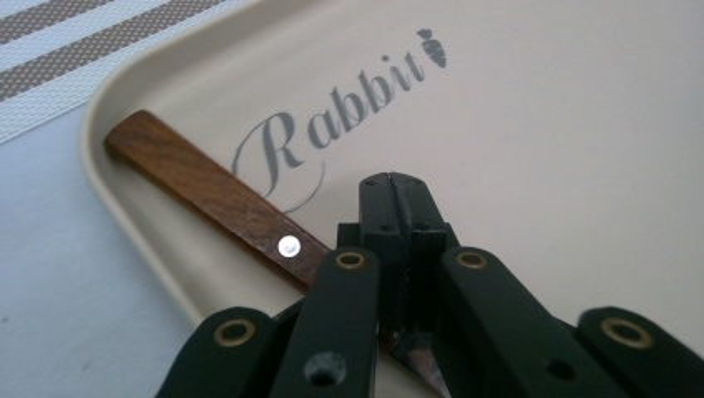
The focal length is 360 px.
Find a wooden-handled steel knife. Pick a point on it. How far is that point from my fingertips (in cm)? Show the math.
Where the fingertips would meet: at (384, 205), depth ≈ 11.2 cm
Wooden-handled steel knife: at (218, 196), depth ≈ 10.3 cm
Ahead = object depth - fingertip depth = 10.3 - 11.2 = -0.9 cm
Right of the fingertips ≈ -4.8 cm
Down from the fingertips ≈ -0.3 cm
Straight-line distance = √(ahead² + right² + down²) = √((-0.9)² + (-4.8)² + (-0.3)²) = 4.9 cm
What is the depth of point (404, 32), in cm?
14.6
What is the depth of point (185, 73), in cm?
12.3
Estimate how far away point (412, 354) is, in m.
0.086
